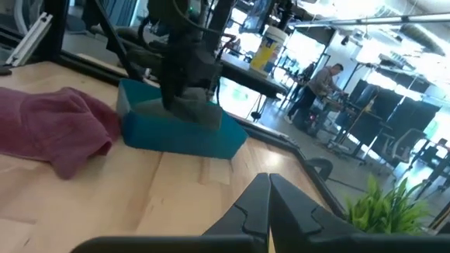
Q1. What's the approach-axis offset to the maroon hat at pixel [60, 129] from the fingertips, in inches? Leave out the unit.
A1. 8.5

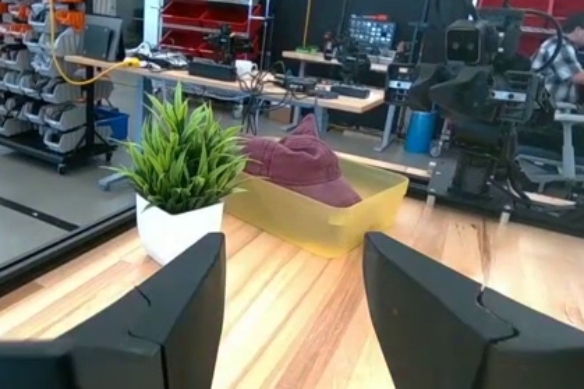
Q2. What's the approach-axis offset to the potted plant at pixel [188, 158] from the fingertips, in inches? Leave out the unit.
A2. 12.3

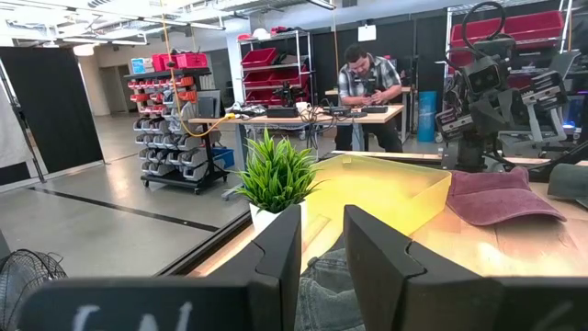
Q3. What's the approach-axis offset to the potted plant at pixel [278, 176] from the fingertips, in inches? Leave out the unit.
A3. 11.9

